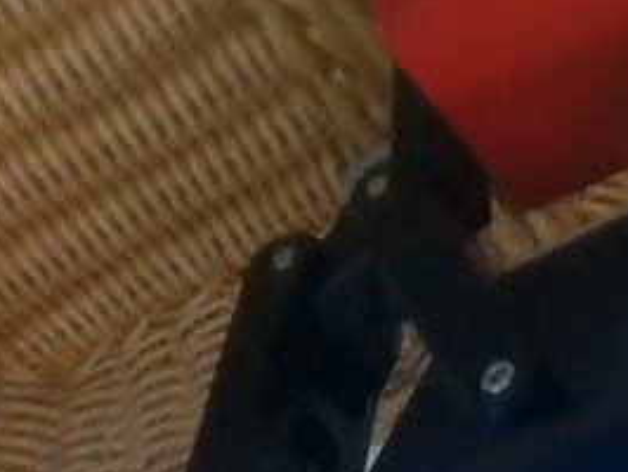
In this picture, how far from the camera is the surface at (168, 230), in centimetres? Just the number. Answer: 41.5
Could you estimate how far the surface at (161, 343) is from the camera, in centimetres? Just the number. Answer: 43.4
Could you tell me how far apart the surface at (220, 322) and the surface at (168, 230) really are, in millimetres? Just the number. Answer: 32
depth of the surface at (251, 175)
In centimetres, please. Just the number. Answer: 40.3
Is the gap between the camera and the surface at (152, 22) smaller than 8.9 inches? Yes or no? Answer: no
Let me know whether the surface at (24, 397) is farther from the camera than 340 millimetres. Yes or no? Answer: yes
